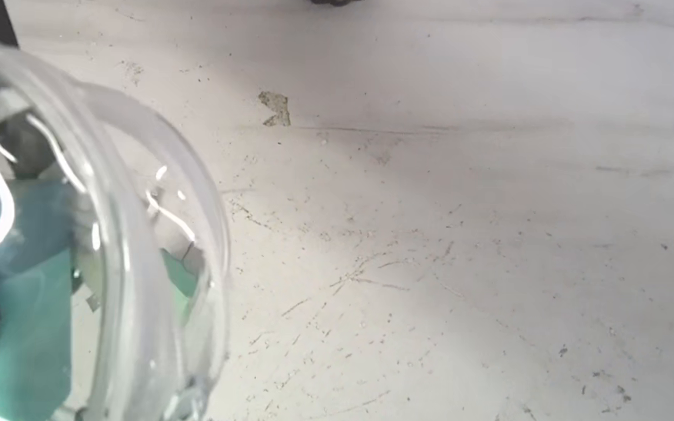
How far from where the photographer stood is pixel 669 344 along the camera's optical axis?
391 millimetres

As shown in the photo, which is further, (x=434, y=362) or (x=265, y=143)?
(x=265, y=143)

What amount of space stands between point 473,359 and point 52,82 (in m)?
0.335

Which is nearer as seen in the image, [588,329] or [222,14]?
[588,329]

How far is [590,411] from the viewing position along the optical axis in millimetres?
371

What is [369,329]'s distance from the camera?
364 millimetres

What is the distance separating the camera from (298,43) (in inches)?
16.70

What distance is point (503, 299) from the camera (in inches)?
15.09

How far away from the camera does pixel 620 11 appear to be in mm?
468

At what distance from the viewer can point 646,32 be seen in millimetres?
464

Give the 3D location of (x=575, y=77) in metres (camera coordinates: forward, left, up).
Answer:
(0.444, -0.169, 0.096)

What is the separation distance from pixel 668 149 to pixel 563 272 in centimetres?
11.9

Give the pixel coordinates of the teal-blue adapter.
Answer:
[28, 328]

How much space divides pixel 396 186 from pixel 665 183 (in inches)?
6.97

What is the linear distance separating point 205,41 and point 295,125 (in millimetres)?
105

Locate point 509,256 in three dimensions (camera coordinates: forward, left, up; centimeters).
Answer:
(39.4, -10.7, -2.7)

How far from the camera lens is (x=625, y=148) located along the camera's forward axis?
1.412 feet

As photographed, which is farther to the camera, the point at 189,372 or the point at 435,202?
the point at 435,202
